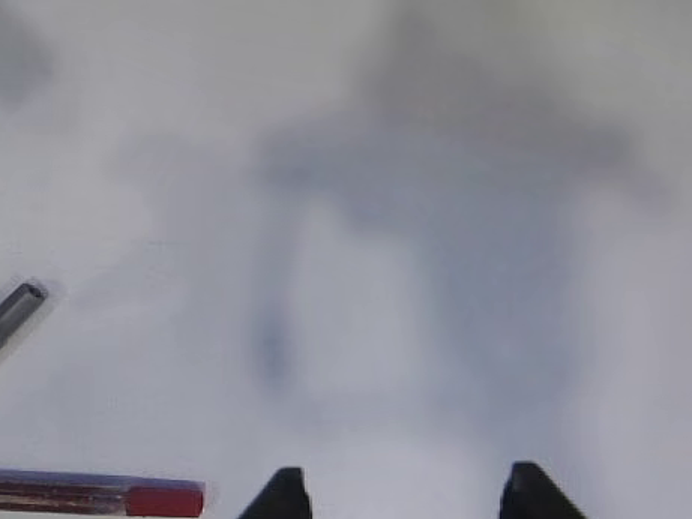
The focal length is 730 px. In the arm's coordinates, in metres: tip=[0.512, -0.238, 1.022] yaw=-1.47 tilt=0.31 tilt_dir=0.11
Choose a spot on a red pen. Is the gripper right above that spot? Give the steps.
Red pen: pixel (63, 492)
Going straight down, the gripper lands at: (394, 331)
Gap right in the image: about -0.152 m
Gap up in the image: about -0.073 m
Image right, in the arm's axes = (cos(yaw), sin(yaw)) = (cos(-1.47), sin(-1.47)) = (0.101, -0.995)
Image up, in the arm's axes = (-sin(yaw), cos(yaw)) = (0.995, 0.101)
Move = gap right * image right + gap up * image up = -0.152 * (0.101, -0.995) + (-0.073) * (0.995, 0.101) = (-0.088, 0.144) m
Goal = tip + move = (0.512, -0.238) + (-0.088, 0.144) = (0.424, -0.094) m
Distance to move = sqrt((-0.088)^2 + 0.144^2) = 0.169 m
Lined up (within 0.02 m)? 0.169 >= 0.02, so no
